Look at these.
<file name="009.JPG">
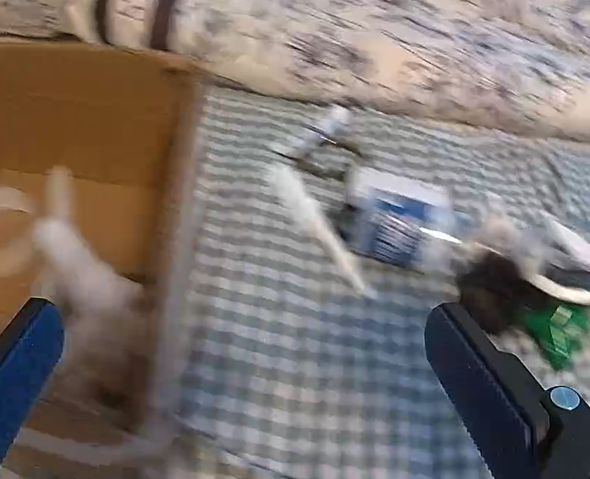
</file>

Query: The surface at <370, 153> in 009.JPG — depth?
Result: About 20 inches
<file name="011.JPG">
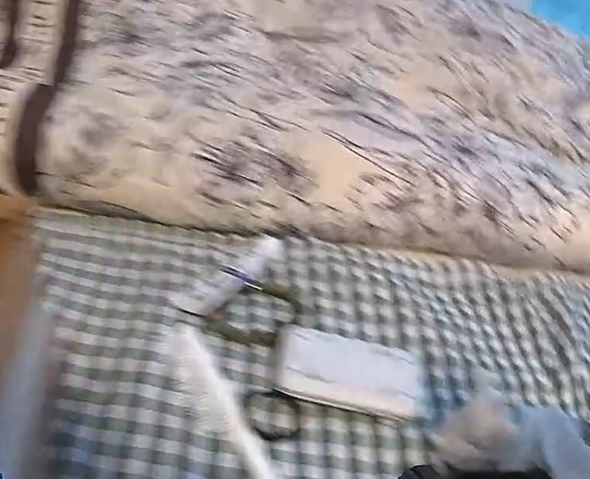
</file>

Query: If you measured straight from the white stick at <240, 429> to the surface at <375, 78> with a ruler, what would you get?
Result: About 19 inches
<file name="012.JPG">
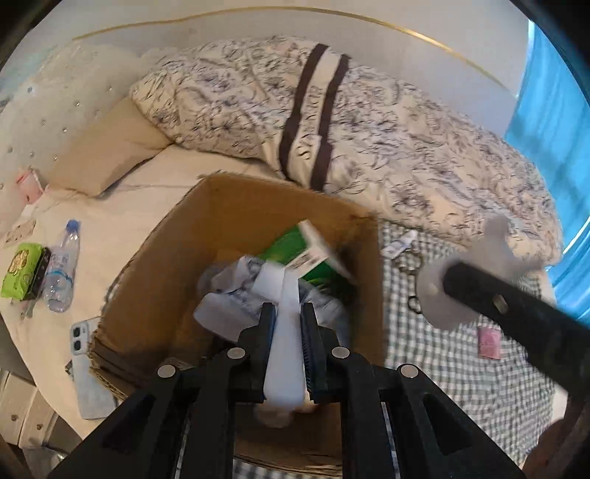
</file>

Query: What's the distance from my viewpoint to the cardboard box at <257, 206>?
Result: About 11 inches
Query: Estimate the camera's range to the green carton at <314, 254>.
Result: About 10 inches
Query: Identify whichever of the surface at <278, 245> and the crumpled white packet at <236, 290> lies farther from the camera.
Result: The surface at <278, 245>
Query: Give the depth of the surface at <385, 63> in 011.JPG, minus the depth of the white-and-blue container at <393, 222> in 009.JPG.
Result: 10 inches
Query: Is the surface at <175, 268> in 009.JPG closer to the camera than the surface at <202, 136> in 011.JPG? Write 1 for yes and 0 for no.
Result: 1
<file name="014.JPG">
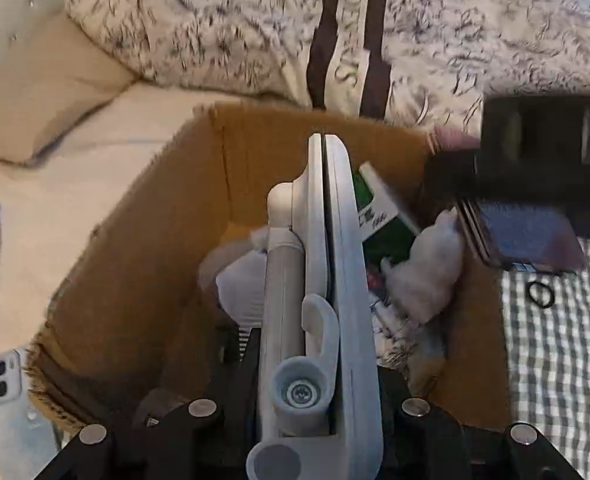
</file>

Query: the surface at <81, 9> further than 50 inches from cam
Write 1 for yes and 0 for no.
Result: 0
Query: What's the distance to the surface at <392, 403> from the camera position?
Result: About 3 inches
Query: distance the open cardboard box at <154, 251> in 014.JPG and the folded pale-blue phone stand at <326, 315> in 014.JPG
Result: About 8 inches
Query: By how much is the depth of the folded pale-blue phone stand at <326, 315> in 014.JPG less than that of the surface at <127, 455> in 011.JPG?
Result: 7 inches
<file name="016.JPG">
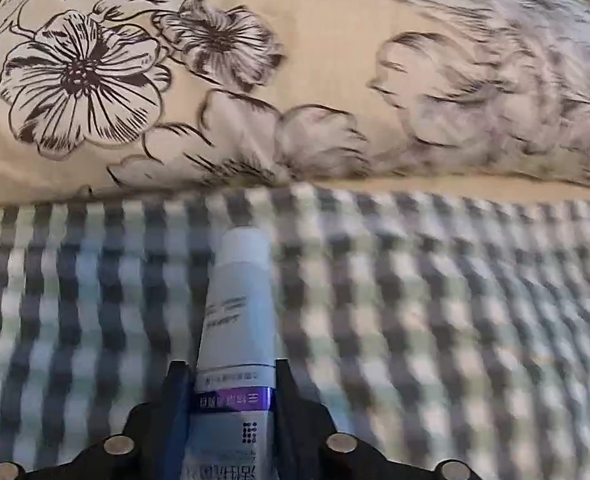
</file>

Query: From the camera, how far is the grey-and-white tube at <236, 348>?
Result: About 4 inches
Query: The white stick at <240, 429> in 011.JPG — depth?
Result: About 11 inches
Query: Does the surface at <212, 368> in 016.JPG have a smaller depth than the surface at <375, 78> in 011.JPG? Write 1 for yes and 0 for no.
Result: 1
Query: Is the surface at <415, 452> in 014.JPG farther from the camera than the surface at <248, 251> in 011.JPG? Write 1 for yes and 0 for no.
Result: 0
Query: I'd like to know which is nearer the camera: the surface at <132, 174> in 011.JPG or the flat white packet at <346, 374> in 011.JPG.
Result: The flat white packet at <346, 374> in 011.JPG
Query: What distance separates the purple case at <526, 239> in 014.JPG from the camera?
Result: About 4 inches
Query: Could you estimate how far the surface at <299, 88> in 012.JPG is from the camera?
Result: About 22 inches
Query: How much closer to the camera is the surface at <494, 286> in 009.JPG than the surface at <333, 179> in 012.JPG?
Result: 4 inches
